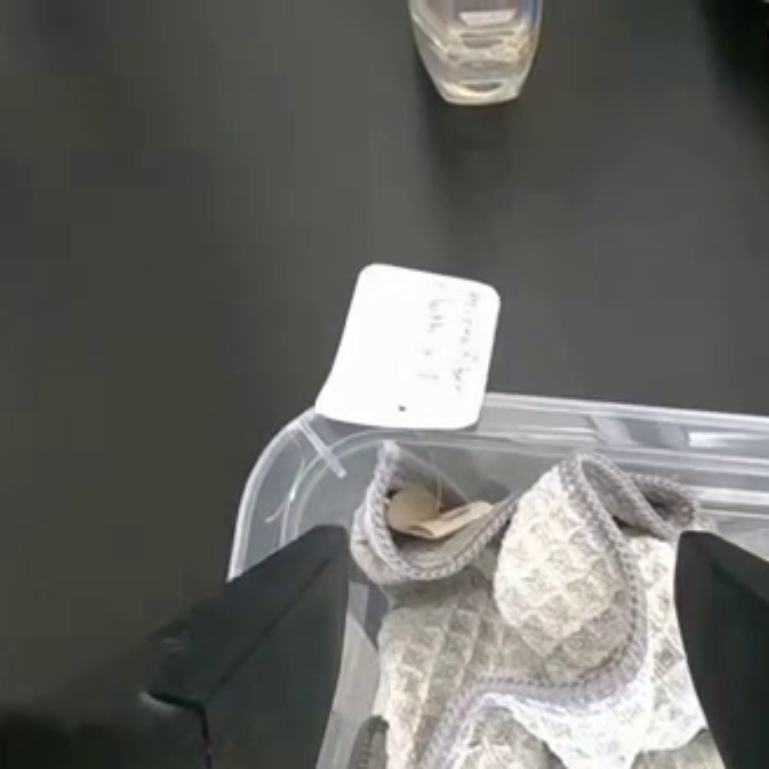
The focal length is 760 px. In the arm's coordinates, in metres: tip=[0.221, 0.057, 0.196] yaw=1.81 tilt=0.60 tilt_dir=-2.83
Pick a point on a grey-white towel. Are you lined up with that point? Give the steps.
Grey-white towel: at (541, 620)
Where the gripper would land if it went straight down: (514, 570)
Gap right in the picture ≈ 0.005 m
Gap up in the picture ≈ -0.010 m
Picture right, in the arm's axes = (cos(yaw), sin(yaw)) = (cos(1.81), sin(1.81)) = (-0.237, 0.972)
Picture up, in the arm's axes = (-sin(yaw), cos(yaw)) = (-0.972, -0.237)
Move = gap right × picture right + gap up × picture up = 0.005 × (-0.237, 0.972) + (-0.010) × (-0.972, -0.237) = (0.009, 0.007) m
New position = tip + move = (0.221, 0.057) + (0.009, 0.007) = (0.230, 0.064) m
Length of the move = √(0.009² + 0.007²) = 0.011 m
Lined up (within 0.02 m)? 0.011 < 0.02, so yes
